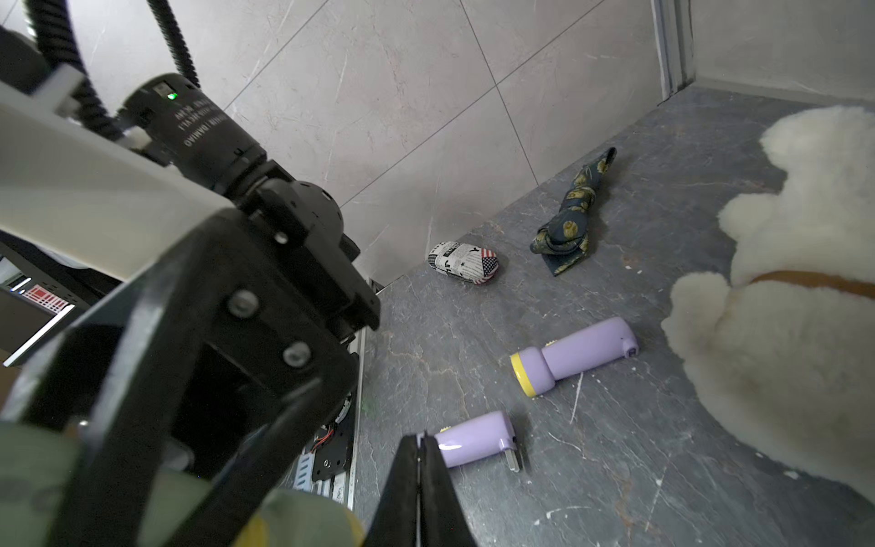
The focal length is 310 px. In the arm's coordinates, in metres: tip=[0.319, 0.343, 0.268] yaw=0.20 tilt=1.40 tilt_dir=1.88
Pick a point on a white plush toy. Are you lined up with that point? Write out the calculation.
White plush toy: pixel (773, 335)
Spot straight below the gripper: below the image
Error right in the image ≈ 0.156 m
Error up in the image ≈ 0.081 m
Image right, in the arm's axes = (cos(yaw), sin(yaw)) = (cos(0.20), sin(0.20)) = (0.980, 0.199)
Image up, in the arm's axes = (-sin(yaw), cos(yaw)) = (-0.199, 0.980)
Move = error right × image right + error up × image up = 0.156 × (0.980, 0.199) + 0.081 × (-0.199, 0.980) = (0.137, 0.110) m
Goal = tip + move = (0.319, 0.343) + (0.137, 0.110) = (0.456, 0.453) m
Length of the move = √(0.137² + 0.110²) = 0.176 m
Lined up (within 0.02 m)? 0.176 ≥ 0.02, so no
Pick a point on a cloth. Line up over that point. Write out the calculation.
Cloth: pixel (560, 244)
Spot straight below the gripper: below the image
Error right in the image ≈ 0.092 m
Error up in the image ≈ 0.321 m
Image right, in the arm's axes = (cos(yaw), sin(yaw)) = (cos(0.20), sin(0.20)) = (0.980, 0.199)
Image up, in the arm's axes = (-sin(yaw), cos(yaw)) = (-0.199, 0.980)
Move = error right × image right + error up × image up = 0.092 × (0.980, 0.199) + 0.321 × (-0.199, 0.980) = (0.026, 0.333) m
Goal = tip + move = (0.319, 0.343) + (0.026, 0.333) = (0.345, 0.676) m
Length of the move = √(0.026² + 0.333²) = 0.334 m
Lined up already (within 0.02 m)? 0.334 ≥ 0.02, so no
